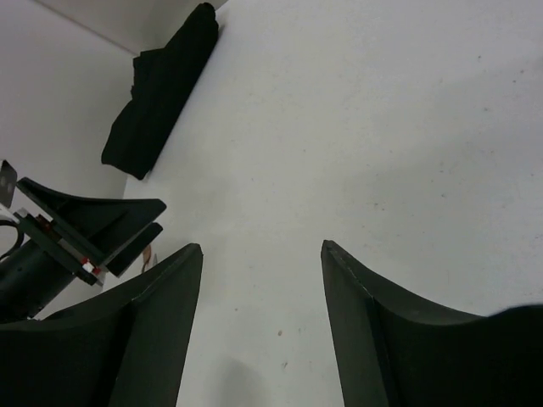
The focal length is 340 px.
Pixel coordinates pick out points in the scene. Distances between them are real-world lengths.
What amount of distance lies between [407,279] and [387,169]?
8.5 cm

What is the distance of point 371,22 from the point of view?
1.001 ft

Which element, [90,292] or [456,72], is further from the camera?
[90,292]

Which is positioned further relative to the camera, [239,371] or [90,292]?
[90,292]

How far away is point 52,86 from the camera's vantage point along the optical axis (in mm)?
702

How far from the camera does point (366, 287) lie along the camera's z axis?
0.091m

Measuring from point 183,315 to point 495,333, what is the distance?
10.0 cm

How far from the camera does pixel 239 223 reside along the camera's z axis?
1.270 ft

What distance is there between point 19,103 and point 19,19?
0.170 metres

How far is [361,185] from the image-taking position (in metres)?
0.276

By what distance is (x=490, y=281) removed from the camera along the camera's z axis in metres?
0.194

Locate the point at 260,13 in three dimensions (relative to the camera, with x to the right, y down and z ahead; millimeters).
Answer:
(-17, -269, 463)

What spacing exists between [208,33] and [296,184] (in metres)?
0.351

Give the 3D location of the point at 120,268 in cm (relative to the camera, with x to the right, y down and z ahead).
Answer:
(-17.4, 7.2, 38.2)

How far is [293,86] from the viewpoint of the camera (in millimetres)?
369

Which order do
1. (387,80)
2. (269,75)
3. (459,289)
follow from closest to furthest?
(459,289) → (387,80) → (269,75)

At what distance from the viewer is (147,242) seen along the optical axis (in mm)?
402
